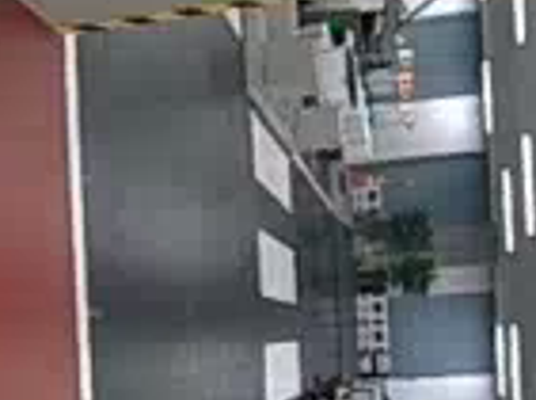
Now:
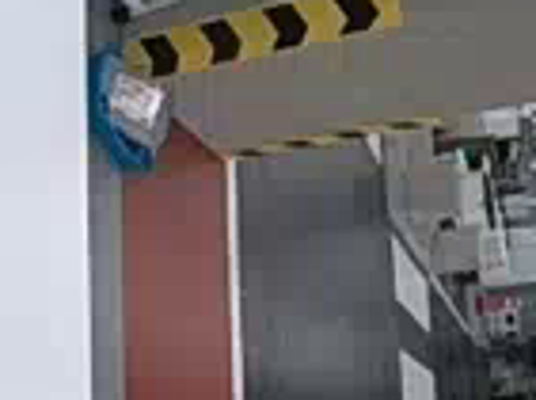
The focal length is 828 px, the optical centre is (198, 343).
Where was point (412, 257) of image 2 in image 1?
[273, 134]
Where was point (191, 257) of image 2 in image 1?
[25, 139]
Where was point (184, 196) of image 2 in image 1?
[14, 73]
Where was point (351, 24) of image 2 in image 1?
out of view
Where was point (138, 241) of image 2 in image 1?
out of view
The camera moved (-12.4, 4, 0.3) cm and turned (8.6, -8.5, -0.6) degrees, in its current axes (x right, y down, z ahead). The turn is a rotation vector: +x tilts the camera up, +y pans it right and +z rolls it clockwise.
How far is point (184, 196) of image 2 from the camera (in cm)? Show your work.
Same point in image 1: (14, 73)
Lens distortion: small
With the camera's turn undone = (14, 73) rotated by (-8.6, 8.5, 0.6) degrees = (146, 208)
Shift in x = 146 − 184 = -38 px
Pixels from centre = 146 − 198 = -52 px
Depth = (focal length × move right − pixels from centre × move ahead) ÷ shift = (828 × (-12.4) − (-52) × 0.3) ÷ (-38) = (-10267.2 − (-15.6)) ÷ (-38) = -10251.6 ÷ (-38) = 269.8 cm
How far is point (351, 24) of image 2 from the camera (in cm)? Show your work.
Same point in image 1: out of view, so can't triangulate
Depth ≈ 216.2 cm
